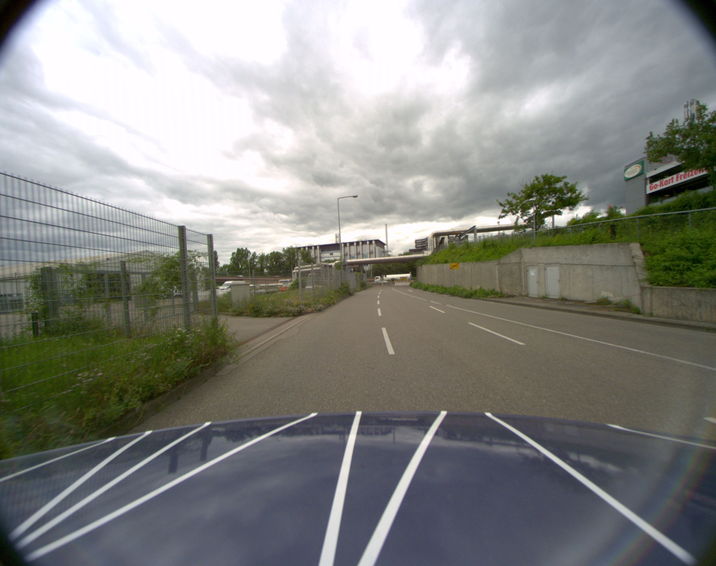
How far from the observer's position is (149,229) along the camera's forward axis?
395 cm

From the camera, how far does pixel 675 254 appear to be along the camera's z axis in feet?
26.2

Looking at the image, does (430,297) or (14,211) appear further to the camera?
(430,297)

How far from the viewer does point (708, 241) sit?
7.64 meters

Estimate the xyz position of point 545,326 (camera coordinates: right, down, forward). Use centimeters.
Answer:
(592, 129, 797)

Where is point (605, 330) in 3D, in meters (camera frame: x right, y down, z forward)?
(6.89, 1.25, 7.05)

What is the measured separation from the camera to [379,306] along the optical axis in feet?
49.2

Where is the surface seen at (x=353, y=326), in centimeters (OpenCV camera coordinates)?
(-23, 150, 938)

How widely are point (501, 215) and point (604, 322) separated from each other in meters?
20.6

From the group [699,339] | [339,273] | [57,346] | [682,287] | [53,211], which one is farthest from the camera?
[339,273]

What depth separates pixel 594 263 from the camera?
11.8 metres

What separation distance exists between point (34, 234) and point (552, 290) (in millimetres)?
18800

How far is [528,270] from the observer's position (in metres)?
16.4

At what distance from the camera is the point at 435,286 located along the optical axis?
28827 mm

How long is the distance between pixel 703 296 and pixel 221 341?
40.2 feet

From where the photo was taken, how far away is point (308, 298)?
13.4m

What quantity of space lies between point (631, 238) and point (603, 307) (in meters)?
3.32

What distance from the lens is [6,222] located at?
2.35 metres

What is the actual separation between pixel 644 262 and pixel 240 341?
1410 cm

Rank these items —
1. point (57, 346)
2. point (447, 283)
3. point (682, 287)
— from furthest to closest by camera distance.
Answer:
point (447, 283), point (682, 287), point (57, 346)

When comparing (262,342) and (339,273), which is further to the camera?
(339,273)

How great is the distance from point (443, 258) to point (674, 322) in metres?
25.4
